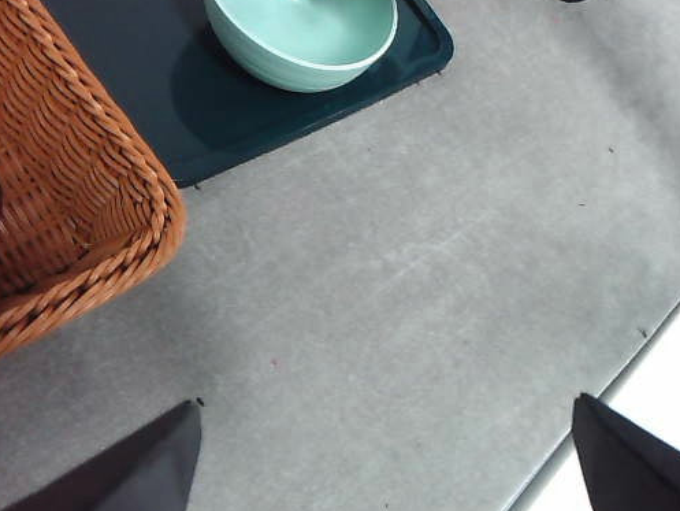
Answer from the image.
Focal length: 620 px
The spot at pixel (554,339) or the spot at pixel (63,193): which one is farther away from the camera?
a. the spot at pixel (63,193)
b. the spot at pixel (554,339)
b
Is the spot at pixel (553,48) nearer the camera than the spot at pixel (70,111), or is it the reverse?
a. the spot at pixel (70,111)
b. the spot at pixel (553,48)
a
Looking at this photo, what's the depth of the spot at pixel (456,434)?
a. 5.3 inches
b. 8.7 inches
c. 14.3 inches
c
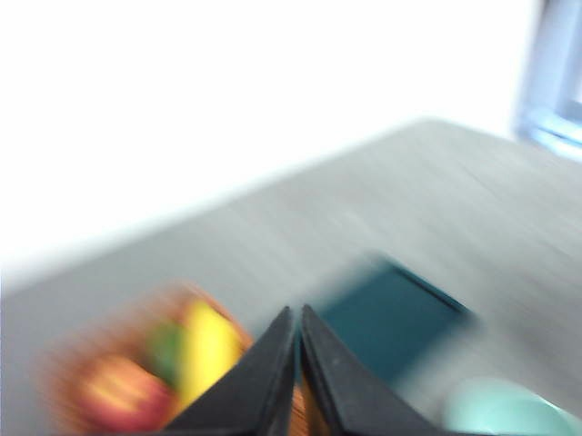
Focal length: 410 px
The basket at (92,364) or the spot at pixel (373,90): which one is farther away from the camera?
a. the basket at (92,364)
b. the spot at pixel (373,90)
b
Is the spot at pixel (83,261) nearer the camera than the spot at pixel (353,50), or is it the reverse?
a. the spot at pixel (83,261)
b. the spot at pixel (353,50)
a
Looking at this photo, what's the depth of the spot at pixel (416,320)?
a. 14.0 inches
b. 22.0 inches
b
